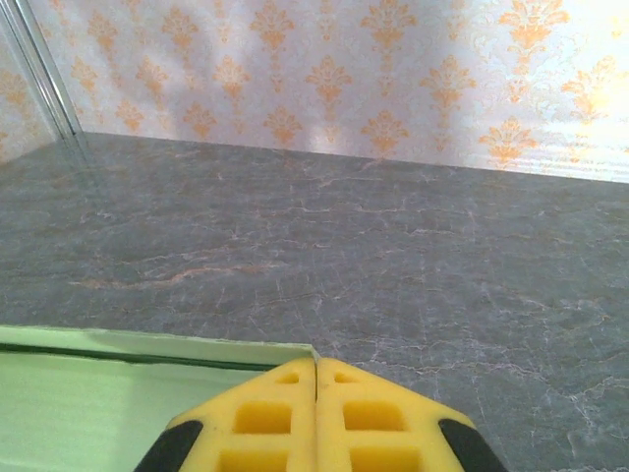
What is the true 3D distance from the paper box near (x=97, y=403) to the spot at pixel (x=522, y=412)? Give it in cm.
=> 21.0 cm
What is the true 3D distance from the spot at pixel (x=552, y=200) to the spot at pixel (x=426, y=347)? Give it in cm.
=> 24.5 cm
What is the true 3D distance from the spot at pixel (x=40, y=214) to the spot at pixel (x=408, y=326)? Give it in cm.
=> 43.1 cm
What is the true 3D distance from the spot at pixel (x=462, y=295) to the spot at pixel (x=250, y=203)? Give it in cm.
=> 24.5 cm
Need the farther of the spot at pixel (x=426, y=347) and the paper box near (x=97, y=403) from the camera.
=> The spot at pixel (x=426, y=347)
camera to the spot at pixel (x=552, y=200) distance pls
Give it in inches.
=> 15.4 in
